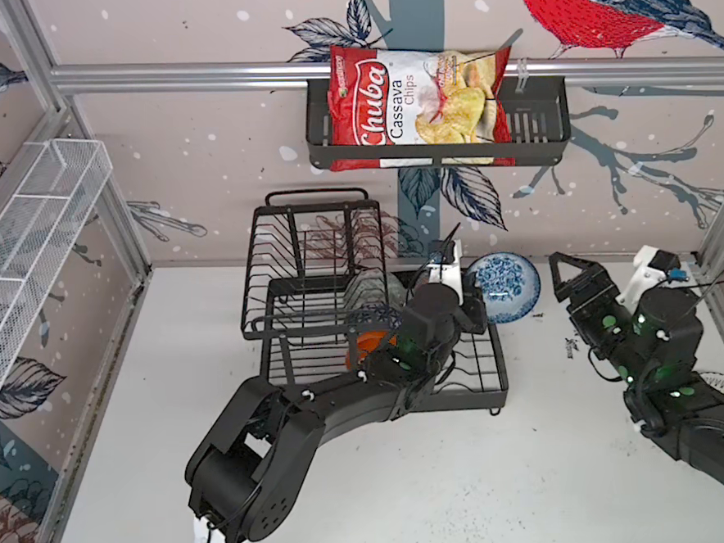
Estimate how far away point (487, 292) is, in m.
0.95
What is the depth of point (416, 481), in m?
0.93
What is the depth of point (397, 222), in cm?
123.2
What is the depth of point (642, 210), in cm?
120.9
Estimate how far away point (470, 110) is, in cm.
90.4
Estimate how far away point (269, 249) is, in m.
0.93
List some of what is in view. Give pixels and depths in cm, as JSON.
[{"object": "red cassava chips bag", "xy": [375, 97], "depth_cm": 90.6}]
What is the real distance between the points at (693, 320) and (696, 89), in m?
0.59
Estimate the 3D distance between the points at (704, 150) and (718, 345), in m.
0.36
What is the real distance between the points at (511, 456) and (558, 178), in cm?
55.1
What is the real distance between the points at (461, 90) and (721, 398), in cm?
55.6
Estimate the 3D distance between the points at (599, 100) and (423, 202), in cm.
37.3
